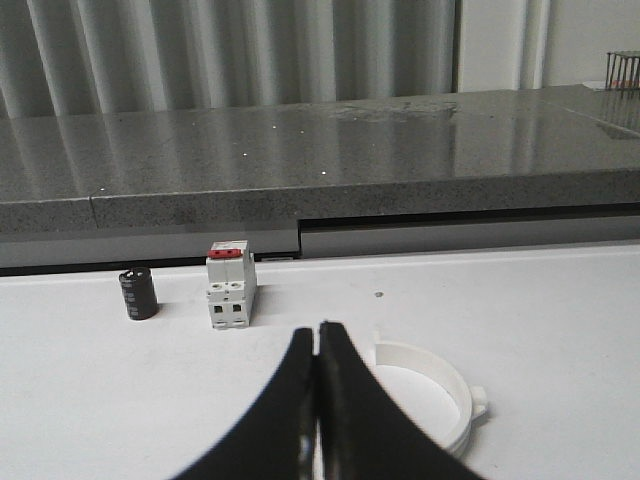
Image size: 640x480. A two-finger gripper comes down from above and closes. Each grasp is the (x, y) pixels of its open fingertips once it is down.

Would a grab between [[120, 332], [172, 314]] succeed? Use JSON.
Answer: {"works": false, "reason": "misses"}

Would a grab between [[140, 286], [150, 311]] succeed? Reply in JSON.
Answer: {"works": true}

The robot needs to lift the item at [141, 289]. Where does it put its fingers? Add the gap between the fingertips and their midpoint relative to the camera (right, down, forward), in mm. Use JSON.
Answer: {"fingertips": [[115, 306], [164, 292]], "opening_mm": 48, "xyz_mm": [-181, 73, 507]}

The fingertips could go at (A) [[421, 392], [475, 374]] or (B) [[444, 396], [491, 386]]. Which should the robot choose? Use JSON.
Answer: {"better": "A", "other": "blocked"}

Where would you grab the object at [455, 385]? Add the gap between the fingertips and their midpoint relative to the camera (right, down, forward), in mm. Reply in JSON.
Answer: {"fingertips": [[426, 390], [473, 380]], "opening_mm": 39, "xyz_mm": [103, 121, 382]}

